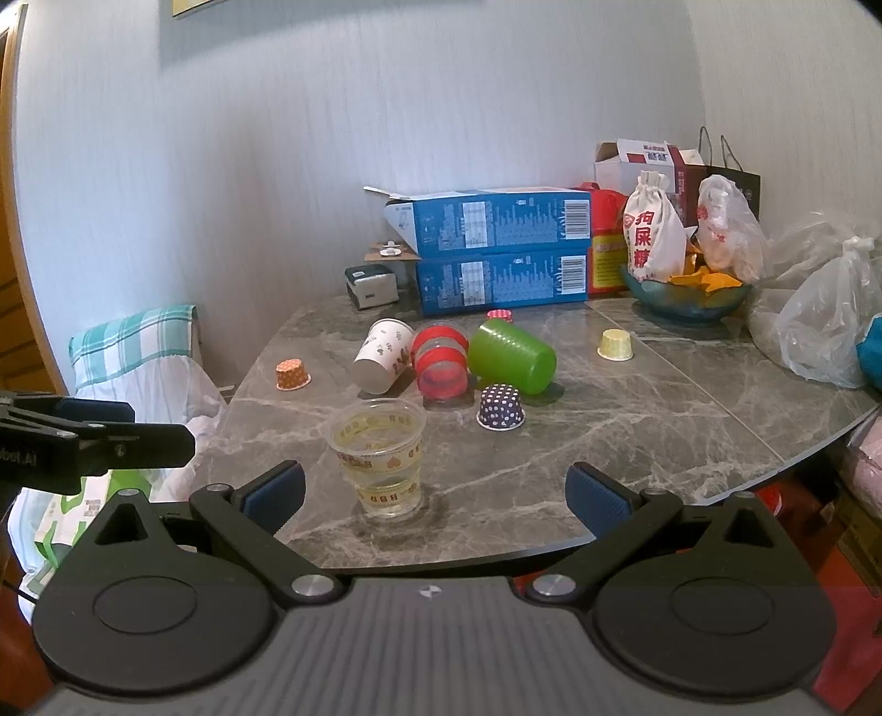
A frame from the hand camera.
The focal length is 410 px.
Were the dark dotted paper cup at (500, 411) and the white paper cup at (384, 356) placed side by side, the wider one would be the white paper cup.
From the camera's view, relative to the small yellow cup at (617, 341), the white paper cup at (384, 356) is on the left.
